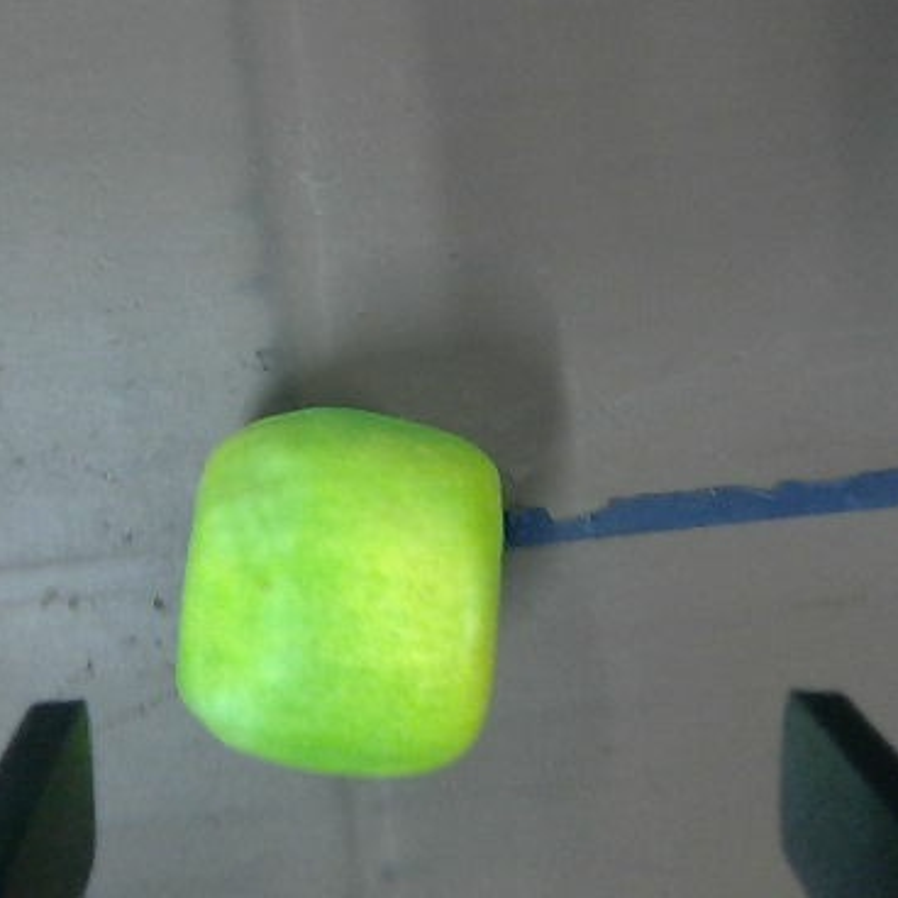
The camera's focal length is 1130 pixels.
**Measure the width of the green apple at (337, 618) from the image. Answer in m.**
0.064

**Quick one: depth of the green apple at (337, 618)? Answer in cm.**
22.5

